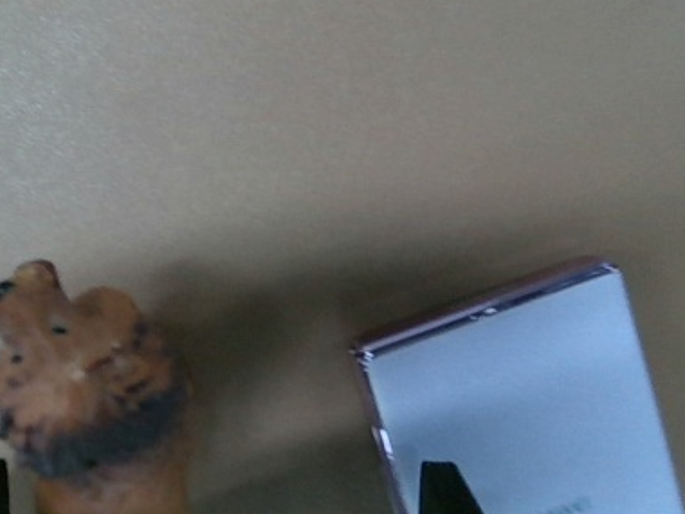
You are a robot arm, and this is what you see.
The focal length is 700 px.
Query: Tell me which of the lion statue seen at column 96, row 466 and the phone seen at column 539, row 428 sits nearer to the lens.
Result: the lion statue
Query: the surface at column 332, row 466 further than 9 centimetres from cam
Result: yes
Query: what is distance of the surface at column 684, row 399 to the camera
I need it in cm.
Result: roughly 21.5 centimetres
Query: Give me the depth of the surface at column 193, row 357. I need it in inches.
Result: roughly 7.1 inches
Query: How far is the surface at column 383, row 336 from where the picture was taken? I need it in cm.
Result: roughly 18.3 centimetres
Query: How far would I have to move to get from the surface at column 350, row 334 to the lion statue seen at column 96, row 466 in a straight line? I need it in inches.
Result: roughly 3.2 inches
